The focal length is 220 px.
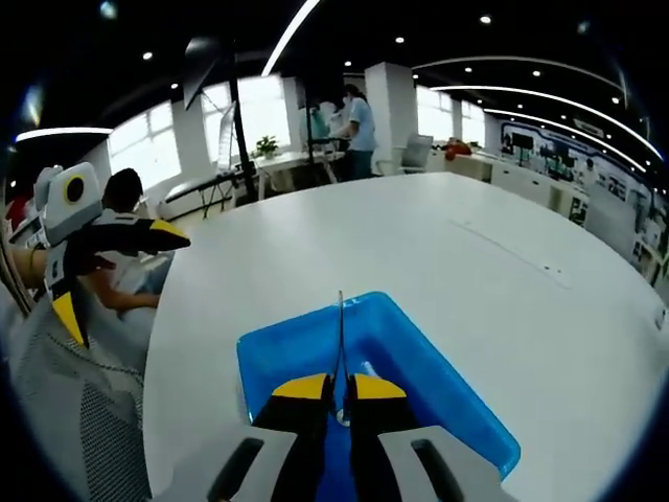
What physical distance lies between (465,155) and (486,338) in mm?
2961

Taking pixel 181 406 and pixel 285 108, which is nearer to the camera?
pixel 181 406

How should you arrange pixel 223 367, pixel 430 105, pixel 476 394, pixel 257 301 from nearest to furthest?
pixel 476 394 < pixel 223 367 < pixel 257 301 < pixel 430 105

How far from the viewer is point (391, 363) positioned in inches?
6.55

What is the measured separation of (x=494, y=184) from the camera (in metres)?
1.87

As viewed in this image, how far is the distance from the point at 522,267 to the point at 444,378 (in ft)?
0.95

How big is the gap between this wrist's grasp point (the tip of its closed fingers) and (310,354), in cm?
5.5

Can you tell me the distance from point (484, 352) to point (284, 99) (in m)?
4.51

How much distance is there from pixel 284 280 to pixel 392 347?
0.17 m

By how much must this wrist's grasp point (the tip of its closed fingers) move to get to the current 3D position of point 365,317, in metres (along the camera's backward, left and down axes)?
(-0.054, -0.019, -0.020)

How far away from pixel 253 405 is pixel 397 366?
11.3 cm

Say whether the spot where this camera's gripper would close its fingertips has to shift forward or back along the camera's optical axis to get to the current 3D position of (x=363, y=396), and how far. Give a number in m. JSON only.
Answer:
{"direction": "back", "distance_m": 0.048}

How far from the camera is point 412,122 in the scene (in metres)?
3.15

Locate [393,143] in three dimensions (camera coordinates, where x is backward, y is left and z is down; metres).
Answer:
(-3.234, -0.956, -2.098)

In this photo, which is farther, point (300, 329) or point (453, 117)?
point (453, 117)

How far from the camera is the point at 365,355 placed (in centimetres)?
18.1

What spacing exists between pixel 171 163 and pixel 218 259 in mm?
4162

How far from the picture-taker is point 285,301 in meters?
0.25

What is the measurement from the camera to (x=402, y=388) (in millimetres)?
148

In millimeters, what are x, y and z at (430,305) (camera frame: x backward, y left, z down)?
(-229, -104, 43)

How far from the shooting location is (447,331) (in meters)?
0.20

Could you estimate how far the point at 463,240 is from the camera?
34.7 cm

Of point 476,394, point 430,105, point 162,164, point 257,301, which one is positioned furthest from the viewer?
point 430,105

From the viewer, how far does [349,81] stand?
3.25 meters

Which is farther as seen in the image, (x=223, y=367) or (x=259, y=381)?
(x=223, y=367)

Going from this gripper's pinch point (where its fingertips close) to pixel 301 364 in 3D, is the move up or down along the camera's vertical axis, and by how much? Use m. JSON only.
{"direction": "down", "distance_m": 0.020}

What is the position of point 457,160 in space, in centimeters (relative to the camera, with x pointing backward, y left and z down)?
(-226.9, -152.9, -136.3)
